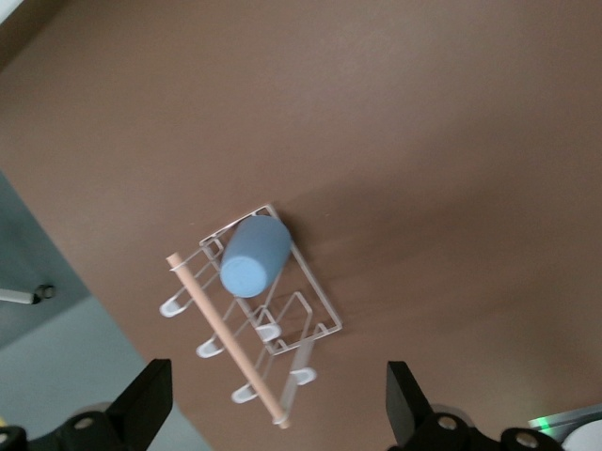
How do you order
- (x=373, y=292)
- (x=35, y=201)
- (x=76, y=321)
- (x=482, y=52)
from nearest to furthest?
(x=482, y=52), (x=373, y=292), (x=35, y=201), (x=76, y=321)

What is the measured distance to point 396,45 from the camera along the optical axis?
434mm

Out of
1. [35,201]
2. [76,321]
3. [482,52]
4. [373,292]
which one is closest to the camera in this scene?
[482,52]

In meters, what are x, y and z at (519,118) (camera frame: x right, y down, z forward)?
(0.259, -0.133, 0.434)

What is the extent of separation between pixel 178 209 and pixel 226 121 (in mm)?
159

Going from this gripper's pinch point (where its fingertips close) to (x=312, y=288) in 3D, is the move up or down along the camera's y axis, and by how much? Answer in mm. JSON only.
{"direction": "down", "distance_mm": 30}

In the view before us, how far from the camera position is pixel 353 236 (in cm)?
52.5

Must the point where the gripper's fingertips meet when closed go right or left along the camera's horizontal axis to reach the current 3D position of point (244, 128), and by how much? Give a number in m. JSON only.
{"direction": "left", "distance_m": 0.072}

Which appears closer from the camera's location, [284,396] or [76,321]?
[284,396]

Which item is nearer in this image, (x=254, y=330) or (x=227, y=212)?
(x=227, y=212)

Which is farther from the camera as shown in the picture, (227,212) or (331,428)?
(331,428)

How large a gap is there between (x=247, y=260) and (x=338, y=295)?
208 mm

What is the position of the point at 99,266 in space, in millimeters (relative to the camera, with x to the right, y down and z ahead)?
(-357, 64, 631)

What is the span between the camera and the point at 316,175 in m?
0.505

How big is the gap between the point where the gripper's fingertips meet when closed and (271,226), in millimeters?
336

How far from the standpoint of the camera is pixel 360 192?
1.644 ft

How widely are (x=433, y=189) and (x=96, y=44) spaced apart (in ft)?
1.656

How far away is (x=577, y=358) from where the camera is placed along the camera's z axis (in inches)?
20.46

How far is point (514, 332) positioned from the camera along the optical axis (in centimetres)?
52.5

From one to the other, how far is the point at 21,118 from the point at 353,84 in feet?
1.691

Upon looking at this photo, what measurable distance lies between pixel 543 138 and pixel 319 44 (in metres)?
0.295

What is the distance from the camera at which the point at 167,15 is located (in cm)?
47.3

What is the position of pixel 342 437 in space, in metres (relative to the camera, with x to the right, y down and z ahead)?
(0.071, 0.377, 0.655)

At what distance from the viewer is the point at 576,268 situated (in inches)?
18.84

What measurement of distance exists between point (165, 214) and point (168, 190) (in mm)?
42

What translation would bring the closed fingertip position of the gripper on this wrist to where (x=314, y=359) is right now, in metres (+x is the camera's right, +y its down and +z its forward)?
(0.028, 0.156, 0.446)

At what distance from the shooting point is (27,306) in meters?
1.691
